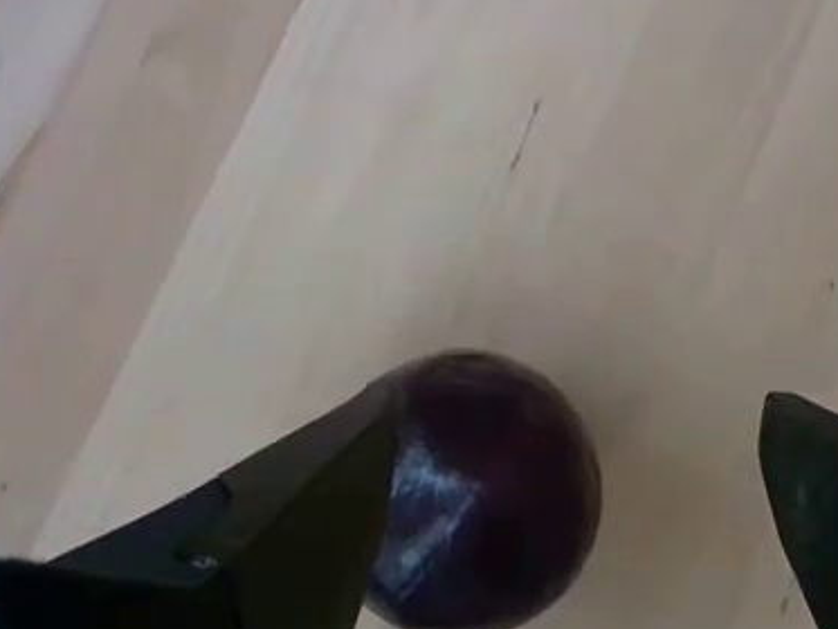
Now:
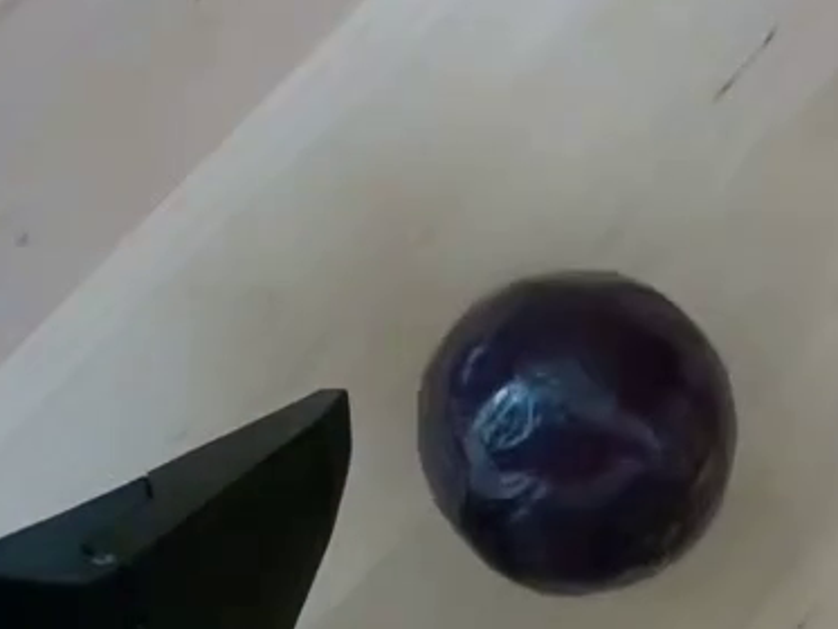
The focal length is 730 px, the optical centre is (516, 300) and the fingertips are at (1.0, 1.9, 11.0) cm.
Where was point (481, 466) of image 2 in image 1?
[388, 547]
